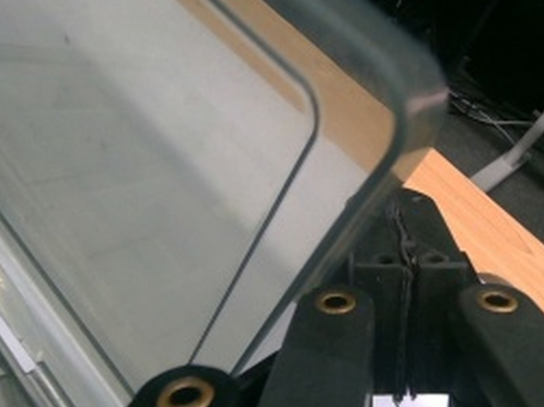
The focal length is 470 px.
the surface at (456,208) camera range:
318 millimeters
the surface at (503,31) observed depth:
1570 millimeters
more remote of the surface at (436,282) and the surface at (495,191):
the surface at (495,191)
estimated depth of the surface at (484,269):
288 millimeters
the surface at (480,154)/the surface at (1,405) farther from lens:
the surface at (480,154)
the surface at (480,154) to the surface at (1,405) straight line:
1598 millimeters
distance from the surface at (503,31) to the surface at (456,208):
1563 millimeters
